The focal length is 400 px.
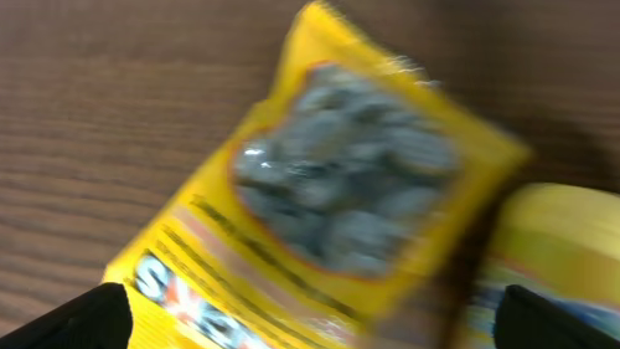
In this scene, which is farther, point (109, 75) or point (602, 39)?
point (109, 75)

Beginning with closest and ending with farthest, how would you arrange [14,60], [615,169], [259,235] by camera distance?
[259,235] → [615,169] → [14,60]

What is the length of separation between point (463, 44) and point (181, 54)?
0.14 m

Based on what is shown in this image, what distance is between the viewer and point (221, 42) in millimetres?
208

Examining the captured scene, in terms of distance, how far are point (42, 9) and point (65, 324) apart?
0.22 meters

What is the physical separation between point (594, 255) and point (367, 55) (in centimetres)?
11.1

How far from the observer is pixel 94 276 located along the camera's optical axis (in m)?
0.20

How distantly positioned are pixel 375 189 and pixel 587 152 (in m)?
0.10

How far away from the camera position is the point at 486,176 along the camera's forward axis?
15.7 centimetres

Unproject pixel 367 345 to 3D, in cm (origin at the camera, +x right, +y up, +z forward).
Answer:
(2.5, -7.5, 17.9)

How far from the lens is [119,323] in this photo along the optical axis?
94 mm

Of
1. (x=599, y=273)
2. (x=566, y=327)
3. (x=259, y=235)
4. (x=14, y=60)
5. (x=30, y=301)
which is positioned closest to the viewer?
(x=566, y=327)

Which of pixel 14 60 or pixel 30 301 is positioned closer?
pixel 30 301

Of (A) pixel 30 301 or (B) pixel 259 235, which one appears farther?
(A) pixel 30 301

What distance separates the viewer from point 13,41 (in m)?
0.22

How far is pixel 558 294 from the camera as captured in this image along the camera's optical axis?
4.85 inches

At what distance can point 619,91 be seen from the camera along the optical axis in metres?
0.18

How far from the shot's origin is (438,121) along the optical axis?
0.16 m

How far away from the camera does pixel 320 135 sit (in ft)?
0.53

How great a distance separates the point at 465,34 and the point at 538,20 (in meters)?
0.04

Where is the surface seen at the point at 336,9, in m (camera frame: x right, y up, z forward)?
(0.014, 0.085, 0.204)

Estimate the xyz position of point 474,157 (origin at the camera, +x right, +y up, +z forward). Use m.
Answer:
(0.065, 0.007, 0.159)

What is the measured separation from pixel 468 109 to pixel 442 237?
0.07m
